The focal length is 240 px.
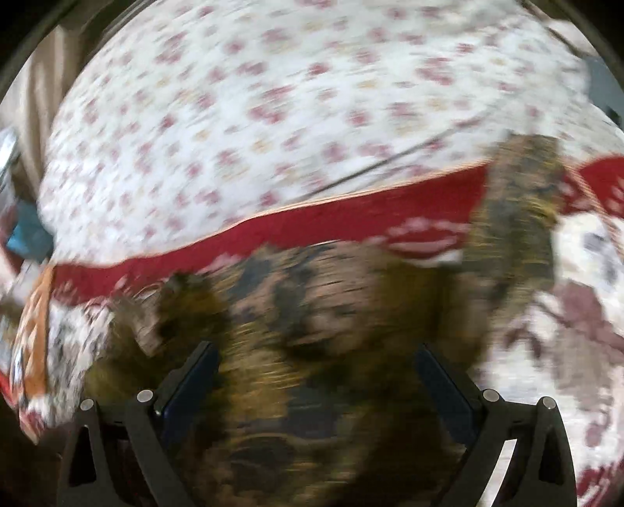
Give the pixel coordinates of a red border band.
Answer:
(351, 218)

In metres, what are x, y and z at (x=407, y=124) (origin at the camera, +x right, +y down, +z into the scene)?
(0.128, -0.207, 0.262)

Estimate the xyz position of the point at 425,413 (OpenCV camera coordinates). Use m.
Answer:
(0.078, 0.095, 0.135)

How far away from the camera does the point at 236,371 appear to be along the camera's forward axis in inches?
7.59

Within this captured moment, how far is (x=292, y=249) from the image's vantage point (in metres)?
0.271

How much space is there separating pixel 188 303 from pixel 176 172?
0.229m

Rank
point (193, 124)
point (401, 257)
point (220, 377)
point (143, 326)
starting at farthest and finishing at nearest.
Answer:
point (193, 124), point (143, 326), point (401, 257), point (220, 377)

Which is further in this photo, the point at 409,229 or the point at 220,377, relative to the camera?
the point at 409,229

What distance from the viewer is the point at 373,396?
152 millimetres

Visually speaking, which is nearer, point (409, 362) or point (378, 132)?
point (409, 362)

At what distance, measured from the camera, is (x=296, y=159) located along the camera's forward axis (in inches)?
12.03

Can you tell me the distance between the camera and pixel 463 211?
24.7 centimetres

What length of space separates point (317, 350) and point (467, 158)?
0.331 m

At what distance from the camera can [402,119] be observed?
10.25 inches

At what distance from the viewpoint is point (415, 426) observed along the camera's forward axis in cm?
13.1

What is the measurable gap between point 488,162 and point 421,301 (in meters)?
0.258

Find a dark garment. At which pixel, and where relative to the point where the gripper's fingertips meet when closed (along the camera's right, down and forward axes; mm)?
[312, 324], offset (-2, 4, 73)

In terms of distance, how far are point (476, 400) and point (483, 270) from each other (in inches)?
5.90

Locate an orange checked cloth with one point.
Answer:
[37,332]

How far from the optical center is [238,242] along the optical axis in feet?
1.082
